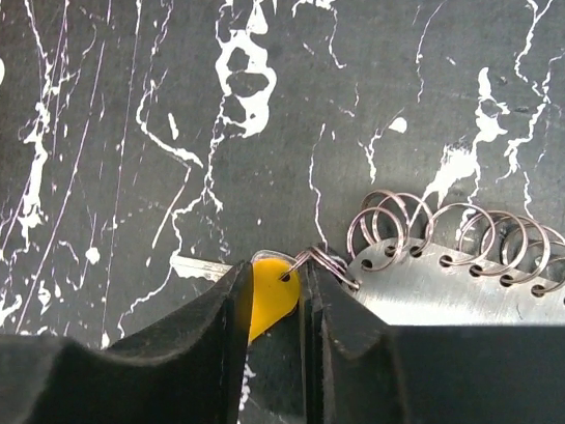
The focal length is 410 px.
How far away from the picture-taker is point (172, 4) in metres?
0.175

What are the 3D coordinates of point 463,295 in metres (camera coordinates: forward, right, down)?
(0.139, 0.063, 0.029)

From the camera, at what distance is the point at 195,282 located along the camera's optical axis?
16.4 cm

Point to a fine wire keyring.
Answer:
(331,262)

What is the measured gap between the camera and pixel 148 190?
172 mm

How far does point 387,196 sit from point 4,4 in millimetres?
197

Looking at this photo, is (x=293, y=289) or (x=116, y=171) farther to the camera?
(x=116, y=171)

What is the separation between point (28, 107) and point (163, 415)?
186 millimetres

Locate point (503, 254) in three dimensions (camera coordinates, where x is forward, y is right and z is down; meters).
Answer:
(0.137, 0.077, 0.015)

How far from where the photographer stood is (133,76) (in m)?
0.177

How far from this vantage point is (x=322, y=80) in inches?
6.19

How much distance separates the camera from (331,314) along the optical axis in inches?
3.52

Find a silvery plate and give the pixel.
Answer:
(474, 285)

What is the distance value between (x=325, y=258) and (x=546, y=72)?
101 millimetres

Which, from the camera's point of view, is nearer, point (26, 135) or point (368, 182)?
point (368, 182)

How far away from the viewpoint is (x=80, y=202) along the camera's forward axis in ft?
0.587

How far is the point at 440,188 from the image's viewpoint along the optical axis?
14.4 centimetres

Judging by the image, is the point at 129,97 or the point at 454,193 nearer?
the point at 454,193

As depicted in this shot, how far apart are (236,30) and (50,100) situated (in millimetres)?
91

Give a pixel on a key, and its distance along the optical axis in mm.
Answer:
[274,293], 151 mm
